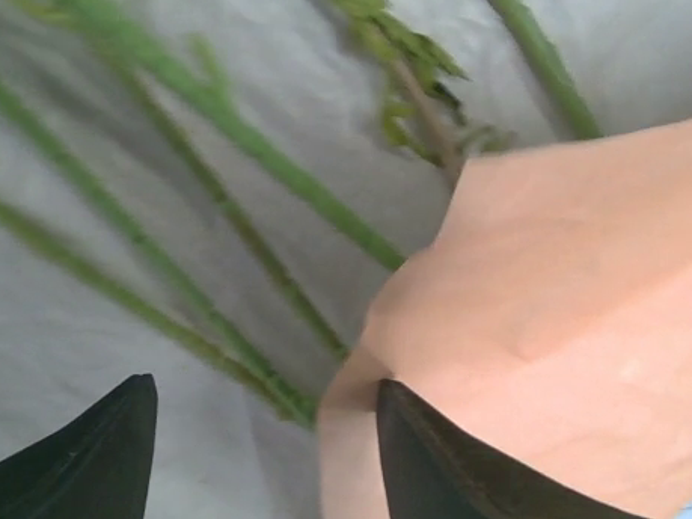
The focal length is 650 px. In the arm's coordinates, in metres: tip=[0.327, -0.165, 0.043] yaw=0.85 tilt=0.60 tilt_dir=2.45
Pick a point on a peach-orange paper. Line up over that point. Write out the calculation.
Peach-orange paper: pixel (655, 287)
Spot straight below the gripper: (274, 342)
Error right in the picture ≈ 0.100 m
Error up in the picture ≈ 0.018 m
Picture right, in the arm's axes = (cos(yaw), sin(yaw)) = (cos(0.85), sin(0.85)) = (0.660, 0.751)
Picture up, in the arm's axes = (-sin(yaw), cos(yaw)) = (-0.751, 0.660)
Move = error right * picture right + error up * picture up = 0.100 * (0.660, 0.751) + 0.018 * (-0.751, 0.660) = (0.052, 0.087) m
Goal = tip + move = (0.327, -0.165) + (0.052, 0.087) = (0.379, -0.078) m
Distance to move = sqrt(0.052^2 + 0.087^2) = 0.101 m
Lined up already (within 0.02 m)? 0.101 >= 0.02, so no
